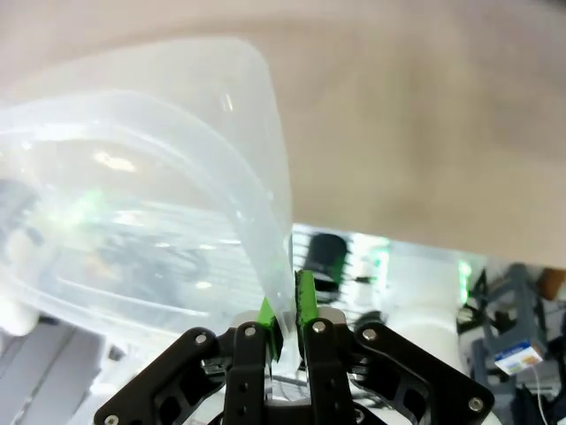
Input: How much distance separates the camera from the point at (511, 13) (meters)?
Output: Close to 0.172 meters.
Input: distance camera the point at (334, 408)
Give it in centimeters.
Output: The depth is 7.6 centimeters.
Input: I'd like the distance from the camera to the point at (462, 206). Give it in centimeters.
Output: About 30.2 centimeters.
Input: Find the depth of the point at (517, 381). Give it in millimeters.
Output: Its depth is about 1566 millimeters.
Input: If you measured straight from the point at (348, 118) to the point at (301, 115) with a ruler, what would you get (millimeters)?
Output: ~44 millimeters
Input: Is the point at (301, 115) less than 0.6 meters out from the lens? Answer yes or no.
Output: Yes.
